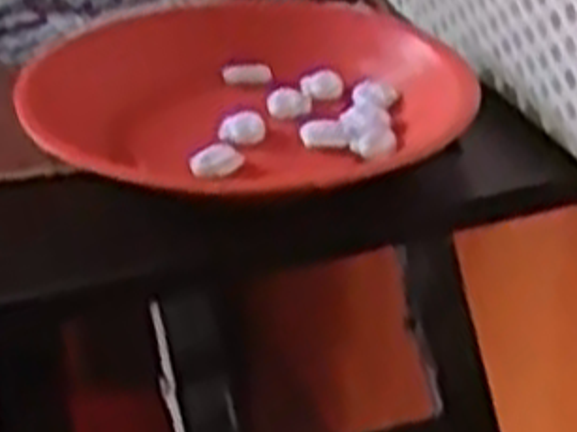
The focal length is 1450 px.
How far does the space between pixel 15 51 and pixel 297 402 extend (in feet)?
0.777

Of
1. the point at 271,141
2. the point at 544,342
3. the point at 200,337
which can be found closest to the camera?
the point at 271,141

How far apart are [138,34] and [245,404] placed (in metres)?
0.201

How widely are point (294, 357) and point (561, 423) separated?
26.5 centimetres

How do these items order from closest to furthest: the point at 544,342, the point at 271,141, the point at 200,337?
the point at 271,141 → the point at 200,337 → the point at 544,342

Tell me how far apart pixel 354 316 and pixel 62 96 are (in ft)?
0.582

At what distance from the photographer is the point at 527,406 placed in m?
0.924

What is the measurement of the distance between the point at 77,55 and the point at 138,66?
0.036m

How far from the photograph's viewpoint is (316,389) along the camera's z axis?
75.4 centimetres

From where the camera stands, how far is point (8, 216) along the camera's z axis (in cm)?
67.5

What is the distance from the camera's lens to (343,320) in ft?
2.370

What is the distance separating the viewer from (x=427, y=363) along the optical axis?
783 millimetres

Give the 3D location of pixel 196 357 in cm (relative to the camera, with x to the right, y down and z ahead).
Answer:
(-4.7, 7.2, 74.0)

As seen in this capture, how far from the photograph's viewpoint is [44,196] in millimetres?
664

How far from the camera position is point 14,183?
639 millimetres

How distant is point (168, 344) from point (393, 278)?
119 mm

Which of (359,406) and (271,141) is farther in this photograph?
(359,406)

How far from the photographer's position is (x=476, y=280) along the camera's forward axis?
34.31 inches

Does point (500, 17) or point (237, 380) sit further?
point (237, 380)

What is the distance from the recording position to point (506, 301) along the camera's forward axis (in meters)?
0.890

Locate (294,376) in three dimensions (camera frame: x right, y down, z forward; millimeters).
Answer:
(3, 83, 749)

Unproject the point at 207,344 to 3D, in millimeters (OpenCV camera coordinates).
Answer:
(-41, 65, 736)
